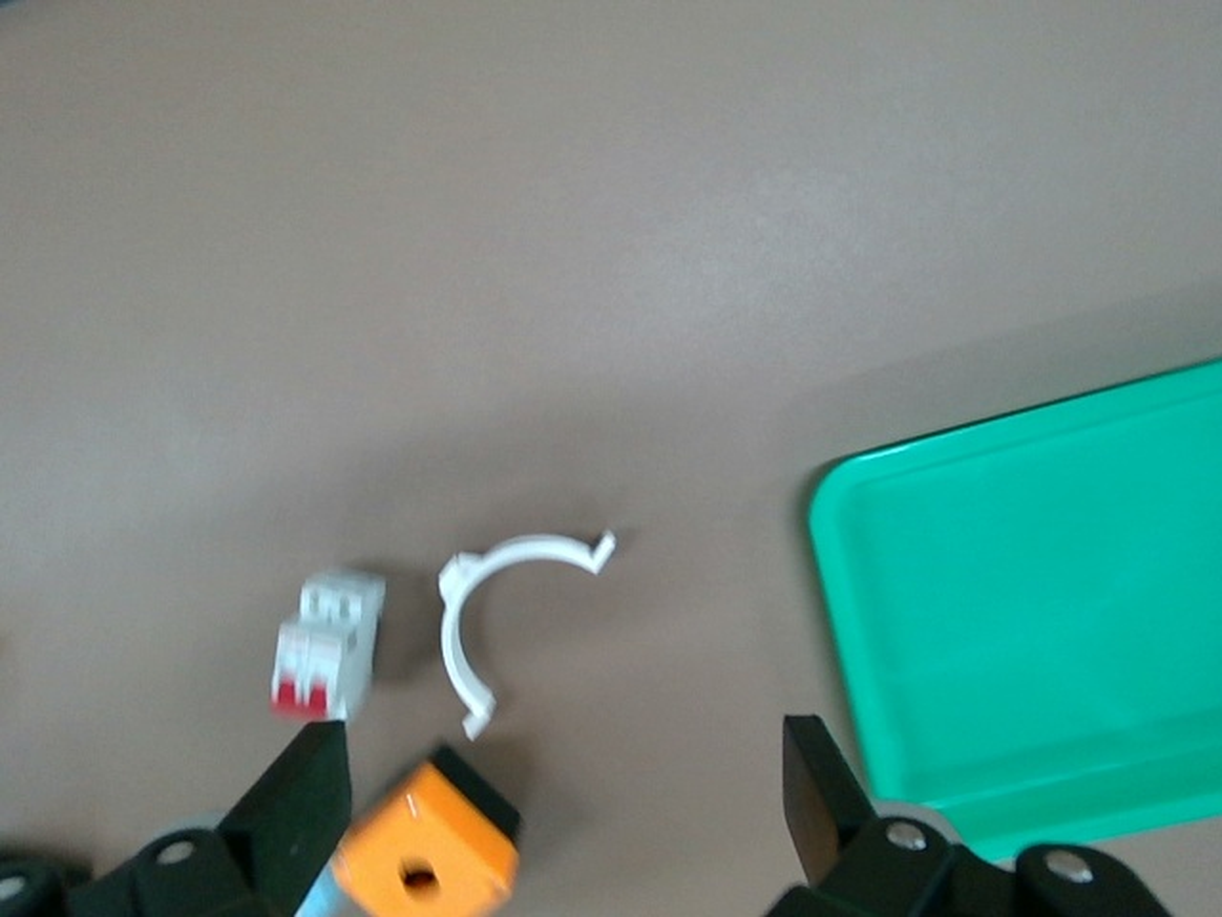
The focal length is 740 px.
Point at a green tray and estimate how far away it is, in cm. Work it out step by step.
Pixel: (1020, 564)
Edge pixels: (1008, 414), (1100, 836)
Size in the image = √((1100 − 1008)² + (836 − 414)²) = 432 px
Real size ≈ 26.4 cm
Depth = focal length × real size / size in the image = 740 × 26.4 / 432 = 45.2 cm
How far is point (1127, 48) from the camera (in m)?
0.394
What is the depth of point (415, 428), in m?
0.444
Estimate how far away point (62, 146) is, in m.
0.424
